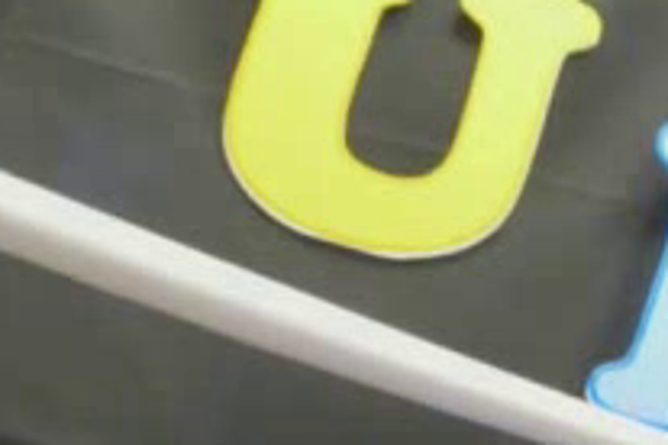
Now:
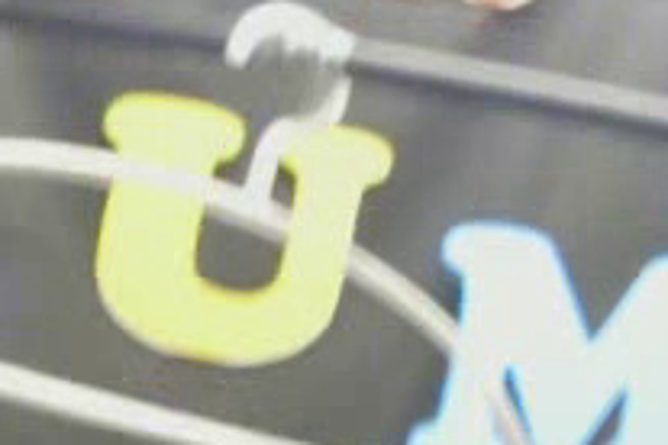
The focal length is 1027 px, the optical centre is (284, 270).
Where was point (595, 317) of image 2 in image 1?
out of view
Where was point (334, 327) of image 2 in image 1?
[514, 223]
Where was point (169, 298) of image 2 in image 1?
[313, 169]
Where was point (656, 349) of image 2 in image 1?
out of view
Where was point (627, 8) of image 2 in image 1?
out of view
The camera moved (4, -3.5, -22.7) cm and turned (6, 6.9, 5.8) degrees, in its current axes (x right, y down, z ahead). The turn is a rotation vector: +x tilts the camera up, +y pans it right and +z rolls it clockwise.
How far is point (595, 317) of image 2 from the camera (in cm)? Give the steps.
In image 1: out of view, so can't triangulate
Depth ≈ 110.1 cm
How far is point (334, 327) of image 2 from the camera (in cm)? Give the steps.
In image 1: (514, 223)
Lens distortion: too large to triangulate
Depth ≈ 112.2 cm
